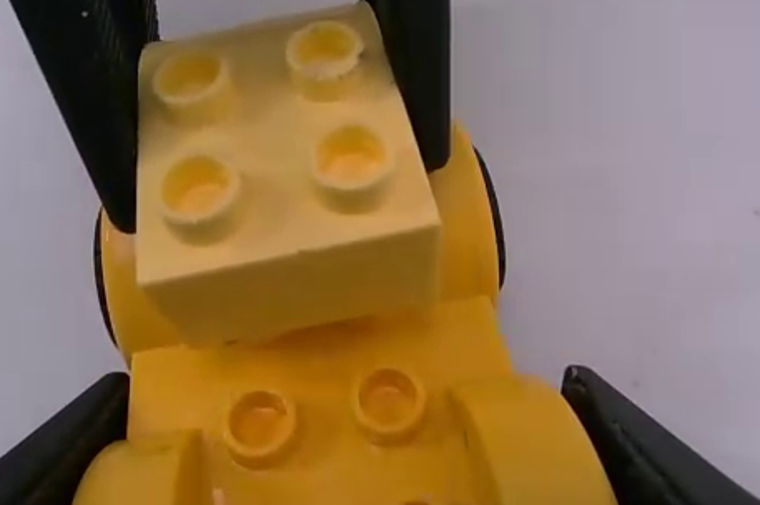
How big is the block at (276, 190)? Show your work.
Actual size ≈ 4.0 cm
Opposite edges: (244, 27), (303, 326)
Apparent size = √((303 - 244)² + (326 - 27)²) = 305 px
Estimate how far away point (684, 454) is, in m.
0.067
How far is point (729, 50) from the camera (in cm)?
15.0
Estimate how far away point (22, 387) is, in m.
0.113
